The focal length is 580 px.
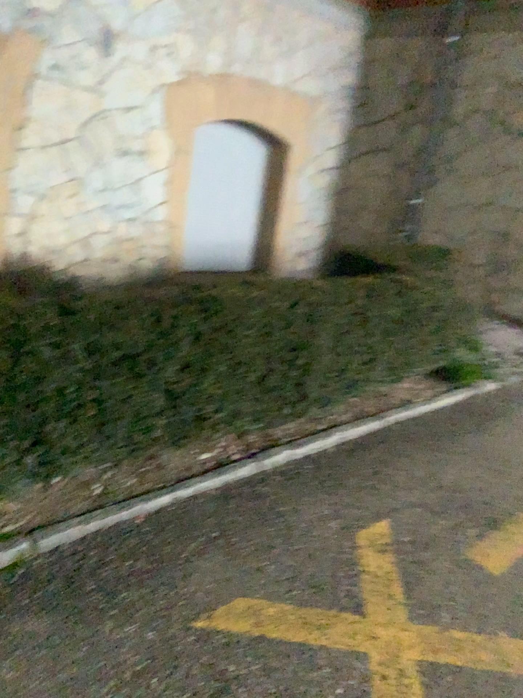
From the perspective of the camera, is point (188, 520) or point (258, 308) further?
point (258, 308)

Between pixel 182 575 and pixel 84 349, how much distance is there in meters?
0.85

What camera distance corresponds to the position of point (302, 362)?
2713 mm

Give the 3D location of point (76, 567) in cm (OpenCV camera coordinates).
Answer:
(-62, 76, 195)

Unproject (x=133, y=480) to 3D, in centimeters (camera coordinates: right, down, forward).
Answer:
(-53, 58, 241)

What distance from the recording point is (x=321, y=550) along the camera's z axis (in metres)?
2.22

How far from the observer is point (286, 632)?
5.96 ft

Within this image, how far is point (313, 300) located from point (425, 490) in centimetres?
105

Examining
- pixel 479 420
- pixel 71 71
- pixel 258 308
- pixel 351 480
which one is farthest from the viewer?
pixel 71 71

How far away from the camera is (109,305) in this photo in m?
2.15

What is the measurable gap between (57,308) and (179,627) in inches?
44.8

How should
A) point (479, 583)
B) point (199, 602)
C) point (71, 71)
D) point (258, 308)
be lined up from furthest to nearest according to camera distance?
point (71, 71), point (258, 308), point (479, 583), point (199, 602)

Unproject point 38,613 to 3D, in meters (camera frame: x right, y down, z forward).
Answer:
(-0.68, 0.83, 1.76)

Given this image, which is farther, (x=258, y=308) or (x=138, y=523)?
(x=258, y=308)

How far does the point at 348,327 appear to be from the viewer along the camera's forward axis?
9.51ft

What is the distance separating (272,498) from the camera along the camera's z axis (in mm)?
2490

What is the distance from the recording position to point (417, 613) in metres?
1.97

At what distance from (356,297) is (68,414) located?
1.56 m

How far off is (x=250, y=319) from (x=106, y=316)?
67cm

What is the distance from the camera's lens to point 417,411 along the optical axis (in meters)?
3.56

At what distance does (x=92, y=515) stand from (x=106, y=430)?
35 centimetres

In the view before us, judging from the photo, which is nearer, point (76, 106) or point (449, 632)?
point (449, 632)

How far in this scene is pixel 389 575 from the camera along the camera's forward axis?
2.14 meters
